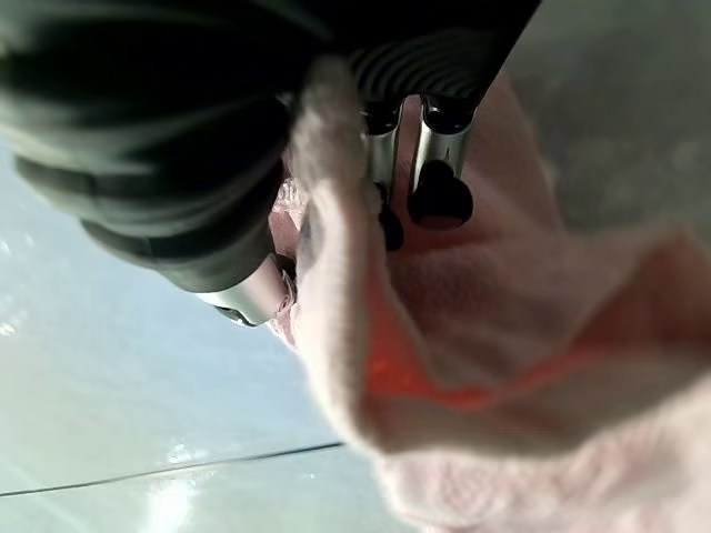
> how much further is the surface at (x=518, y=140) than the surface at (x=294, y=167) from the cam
4.8 inches.
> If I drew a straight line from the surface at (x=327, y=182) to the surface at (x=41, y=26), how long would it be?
2.1 inches.
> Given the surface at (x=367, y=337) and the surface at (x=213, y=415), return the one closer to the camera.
The surface at (x=367, y=337).
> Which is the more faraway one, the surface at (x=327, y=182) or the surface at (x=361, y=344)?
The surface at (x=361, y=344).
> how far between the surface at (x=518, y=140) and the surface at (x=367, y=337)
6.3 inches.
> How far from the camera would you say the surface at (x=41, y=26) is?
1.4 inches.
